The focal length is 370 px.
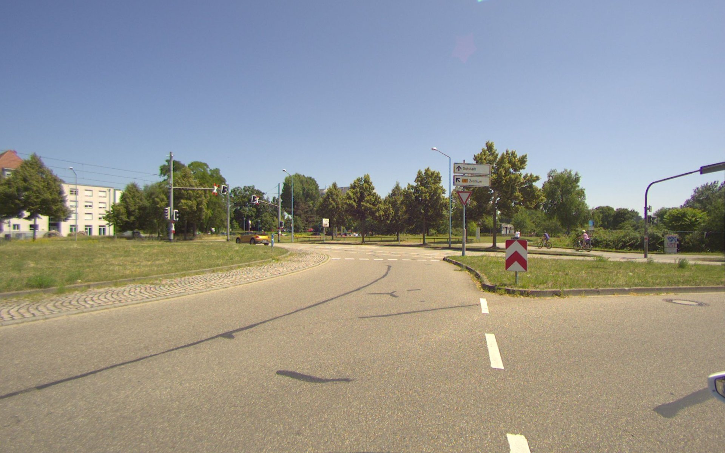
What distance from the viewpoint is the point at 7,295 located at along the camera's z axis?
6916mm

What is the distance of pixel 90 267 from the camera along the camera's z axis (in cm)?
1056

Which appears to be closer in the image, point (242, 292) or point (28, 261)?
point (242, 292)

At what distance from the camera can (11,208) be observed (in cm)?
5070

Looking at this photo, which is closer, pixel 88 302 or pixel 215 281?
pixel 88 302

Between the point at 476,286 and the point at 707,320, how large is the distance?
14.5ft

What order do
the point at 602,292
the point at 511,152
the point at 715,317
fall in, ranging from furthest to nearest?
the point at 511,152, the point at 602,292, the point at 715,317

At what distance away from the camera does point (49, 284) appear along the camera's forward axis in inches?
301

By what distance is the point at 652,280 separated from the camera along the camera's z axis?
9.97 metres

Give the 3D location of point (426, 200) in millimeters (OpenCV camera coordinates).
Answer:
(7217, -3246, 43824)

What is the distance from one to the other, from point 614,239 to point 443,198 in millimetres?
17675

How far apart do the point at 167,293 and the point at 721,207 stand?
41598 millimetres

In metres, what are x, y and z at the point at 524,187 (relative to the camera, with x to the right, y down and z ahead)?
(15.52, -3.94, 36.30)

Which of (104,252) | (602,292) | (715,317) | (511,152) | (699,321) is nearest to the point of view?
(699,321)

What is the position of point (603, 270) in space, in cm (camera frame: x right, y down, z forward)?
(769, 127, 1203)

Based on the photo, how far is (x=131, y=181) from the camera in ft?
217

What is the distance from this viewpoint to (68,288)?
776cm

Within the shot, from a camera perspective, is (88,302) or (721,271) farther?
(721,271)

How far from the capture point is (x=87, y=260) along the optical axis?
40.6 ft

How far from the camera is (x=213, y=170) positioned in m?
68.2

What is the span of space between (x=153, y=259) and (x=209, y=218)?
6757cm

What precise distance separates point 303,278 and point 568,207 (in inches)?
2293

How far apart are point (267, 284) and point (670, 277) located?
36.1ft
